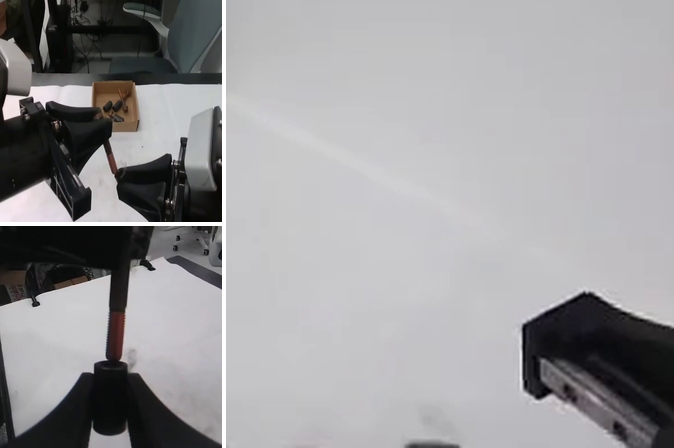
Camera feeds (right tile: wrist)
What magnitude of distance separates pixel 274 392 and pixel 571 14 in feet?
1.057

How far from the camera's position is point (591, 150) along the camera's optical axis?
77.9cm

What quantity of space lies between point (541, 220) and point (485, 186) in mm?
48

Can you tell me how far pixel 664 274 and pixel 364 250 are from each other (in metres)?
0.202

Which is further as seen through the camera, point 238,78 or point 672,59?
point 238,78

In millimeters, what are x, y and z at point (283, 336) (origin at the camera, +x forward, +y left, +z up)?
(659, 99, -67)

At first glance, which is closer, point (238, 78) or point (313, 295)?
point (313, 295)

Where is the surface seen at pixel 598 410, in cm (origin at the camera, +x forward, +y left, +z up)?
(23.5, -3.0, -3.8)

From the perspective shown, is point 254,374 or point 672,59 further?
point 672,59

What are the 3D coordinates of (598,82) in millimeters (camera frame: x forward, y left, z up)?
(760, -97, 94)

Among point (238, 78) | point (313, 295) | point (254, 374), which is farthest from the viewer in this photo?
point (238, 78)

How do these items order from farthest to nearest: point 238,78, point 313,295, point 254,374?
point 238,78
point 313,295
point 254,374

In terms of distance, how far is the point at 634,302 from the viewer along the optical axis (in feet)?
2.625

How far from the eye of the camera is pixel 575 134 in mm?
781

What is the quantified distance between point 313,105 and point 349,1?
9.3cm

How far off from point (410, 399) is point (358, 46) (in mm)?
310

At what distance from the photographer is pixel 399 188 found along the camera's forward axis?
33.78 inches

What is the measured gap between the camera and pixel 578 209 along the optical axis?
79.8cm

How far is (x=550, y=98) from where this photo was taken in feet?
2.561

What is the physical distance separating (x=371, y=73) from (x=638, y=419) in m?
0.641

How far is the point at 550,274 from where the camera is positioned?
0.804 metres

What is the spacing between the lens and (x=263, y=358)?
0.635 m

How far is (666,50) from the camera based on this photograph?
0.732 meters
